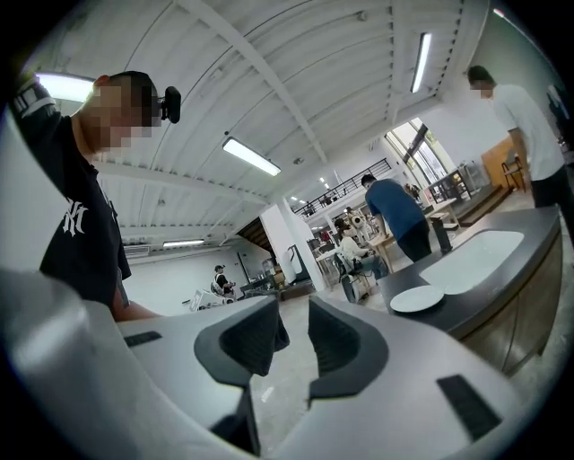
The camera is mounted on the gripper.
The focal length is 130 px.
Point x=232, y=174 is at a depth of 240.5cm.
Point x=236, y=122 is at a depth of 148.8cm.
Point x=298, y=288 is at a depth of 355.9cm.
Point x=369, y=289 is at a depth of 194.0cm.
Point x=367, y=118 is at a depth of 222.0cm.
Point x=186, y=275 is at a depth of 361.8cm.
